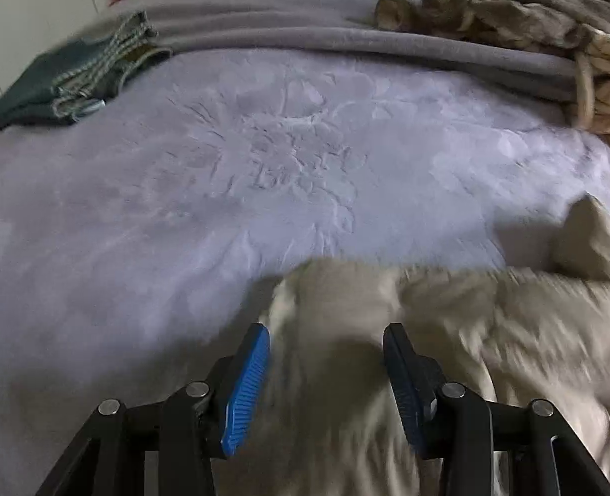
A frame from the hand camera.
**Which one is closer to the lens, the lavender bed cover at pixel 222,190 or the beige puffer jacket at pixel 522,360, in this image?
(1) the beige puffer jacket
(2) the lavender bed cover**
(1)

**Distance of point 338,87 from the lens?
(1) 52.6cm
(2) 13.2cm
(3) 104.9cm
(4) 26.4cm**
(4)

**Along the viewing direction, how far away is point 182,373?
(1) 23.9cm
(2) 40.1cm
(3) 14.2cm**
(3)

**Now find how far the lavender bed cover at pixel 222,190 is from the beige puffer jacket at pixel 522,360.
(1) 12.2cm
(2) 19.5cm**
(2)

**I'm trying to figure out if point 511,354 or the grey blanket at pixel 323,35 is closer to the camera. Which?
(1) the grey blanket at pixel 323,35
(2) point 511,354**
(2)

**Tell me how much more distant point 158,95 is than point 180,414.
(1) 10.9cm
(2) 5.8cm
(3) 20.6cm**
(3)

